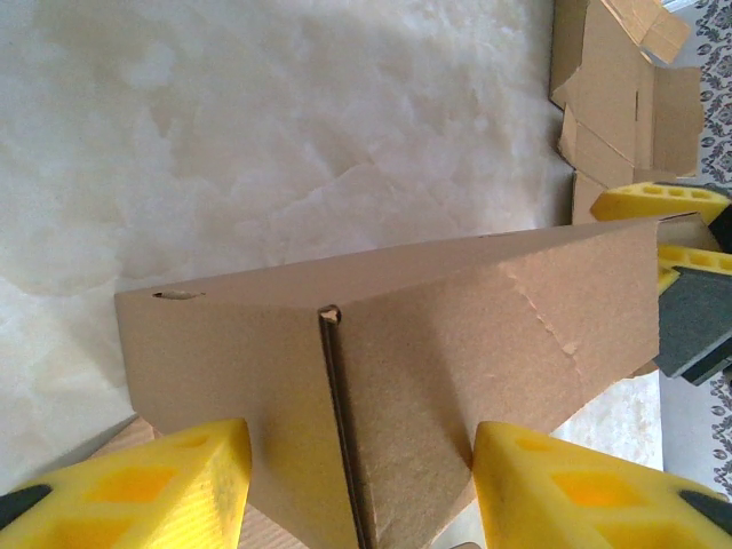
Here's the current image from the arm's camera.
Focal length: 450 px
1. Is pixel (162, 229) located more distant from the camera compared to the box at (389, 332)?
yes
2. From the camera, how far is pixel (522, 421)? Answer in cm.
10.7 cm
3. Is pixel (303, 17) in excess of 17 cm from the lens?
yes
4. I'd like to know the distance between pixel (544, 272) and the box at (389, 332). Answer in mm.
56 mm
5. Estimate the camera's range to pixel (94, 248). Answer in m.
0.181 m
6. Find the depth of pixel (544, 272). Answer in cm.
11.4 cm
